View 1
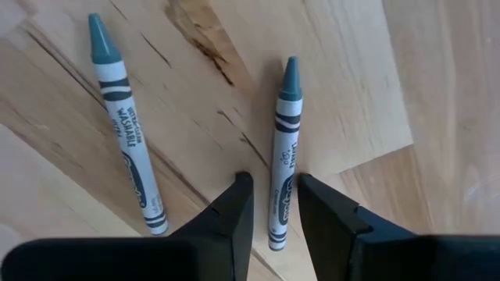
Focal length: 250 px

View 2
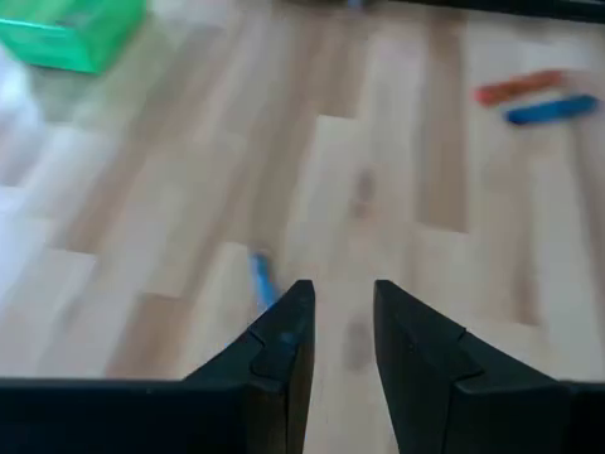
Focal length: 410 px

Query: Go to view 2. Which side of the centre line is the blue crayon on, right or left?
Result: Right.
